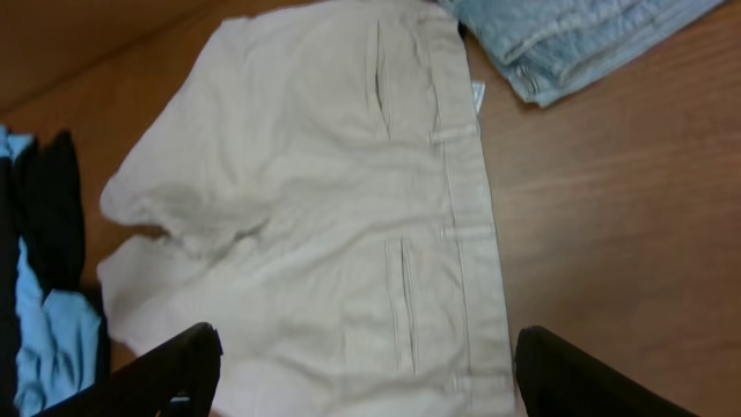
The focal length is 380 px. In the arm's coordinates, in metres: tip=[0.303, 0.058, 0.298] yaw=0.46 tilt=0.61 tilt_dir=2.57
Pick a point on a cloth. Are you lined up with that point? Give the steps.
Cloth: at (305, 172)
Going straight down, the gripper lands at: (470, 268)
Gap right in the image ≈ -0.197 m
Gap up in the image ≈ 0.111 m
Image right, in the arm's axes = (cos(yaw), sin(yaw)) = (cos(0.46), sin(0.46)) = (0.896, 0.444)
Image up, in the arm's axes = (-sin(yaw), cos(yaw)) = (-0.444, 0.896)
Move = gap right × image right + gap up × image up = -0.197 × (0.896, 0.444) + 0.111 × (-0.444, 0.896) = (-0.226, 0.012) m
Goal = tip + move = (0.303, 0.058) + (-0.226, 0.012) = (0.077, 0.070) m
Length of the move = √((-0.226)² + 0.012²) = 0.226 m
Lined up (within 0.02 m)? 0.226 ≥ 0.02, so no
